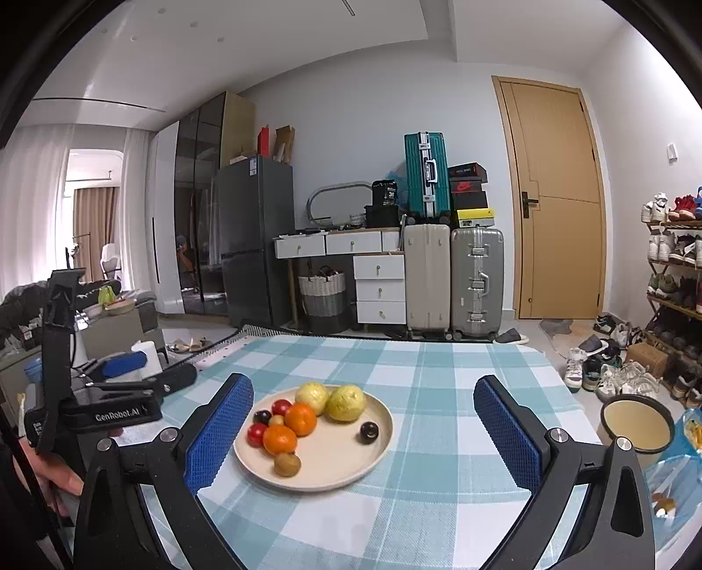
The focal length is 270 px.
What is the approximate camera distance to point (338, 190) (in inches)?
80.01

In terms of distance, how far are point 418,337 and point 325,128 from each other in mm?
1927

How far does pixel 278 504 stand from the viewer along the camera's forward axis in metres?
0.195

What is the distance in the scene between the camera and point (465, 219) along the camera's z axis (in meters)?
1.681

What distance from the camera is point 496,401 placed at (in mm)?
86

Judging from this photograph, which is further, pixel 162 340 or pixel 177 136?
pixel 177 136

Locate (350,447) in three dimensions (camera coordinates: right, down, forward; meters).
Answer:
(-0.015, 0.165, 0.277)

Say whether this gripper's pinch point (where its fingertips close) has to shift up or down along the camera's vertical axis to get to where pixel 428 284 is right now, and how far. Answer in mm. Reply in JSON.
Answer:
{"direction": "up", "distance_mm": 163}

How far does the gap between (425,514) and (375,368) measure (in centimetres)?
30.7

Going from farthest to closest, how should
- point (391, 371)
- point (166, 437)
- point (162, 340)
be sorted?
point (162, 340)
point (391, 371)
point (166, 437)

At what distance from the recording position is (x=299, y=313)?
2.187m

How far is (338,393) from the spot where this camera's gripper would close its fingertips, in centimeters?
20.7

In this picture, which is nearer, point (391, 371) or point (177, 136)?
point (391, 371)

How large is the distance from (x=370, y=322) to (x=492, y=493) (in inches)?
70.53

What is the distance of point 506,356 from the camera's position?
465 millimetres

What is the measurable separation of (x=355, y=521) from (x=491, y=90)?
2.762m

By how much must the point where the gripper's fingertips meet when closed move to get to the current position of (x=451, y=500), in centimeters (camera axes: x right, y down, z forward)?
(8.1, 14.8, 6.4)

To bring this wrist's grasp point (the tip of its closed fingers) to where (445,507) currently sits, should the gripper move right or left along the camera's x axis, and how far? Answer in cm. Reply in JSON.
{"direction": "right", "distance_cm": 7.4}

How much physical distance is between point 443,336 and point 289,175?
1793 mm

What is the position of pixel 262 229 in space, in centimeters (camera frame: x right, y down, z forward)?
(-74.6, -54.1, 183.7)

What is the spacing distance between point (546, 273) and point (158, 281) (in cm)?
392.8

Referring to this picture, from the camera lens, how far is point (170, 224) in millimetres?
2275

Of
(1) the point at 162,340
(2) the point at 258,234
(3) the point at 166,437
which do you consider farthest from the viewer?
(2) the point at 258,234

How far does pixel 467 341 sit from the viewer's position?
68.14 inches

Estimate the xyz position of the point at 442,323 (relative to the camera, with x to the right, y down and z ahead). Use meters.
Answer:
(0.545, 0.141, 1.804)

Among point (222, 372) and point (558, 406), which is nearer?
point (558, 406)

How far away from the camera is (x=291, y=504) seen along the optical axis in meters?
0.197
